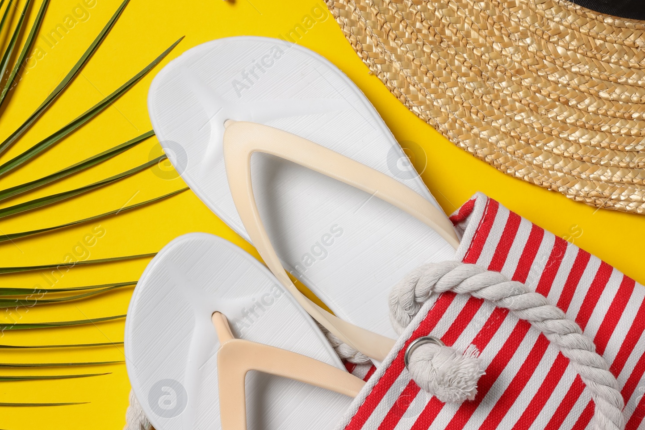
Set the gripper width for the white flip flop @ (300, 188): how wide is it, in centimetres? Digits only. 9.7
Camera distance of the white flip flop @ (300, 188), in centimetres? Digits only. 43.8
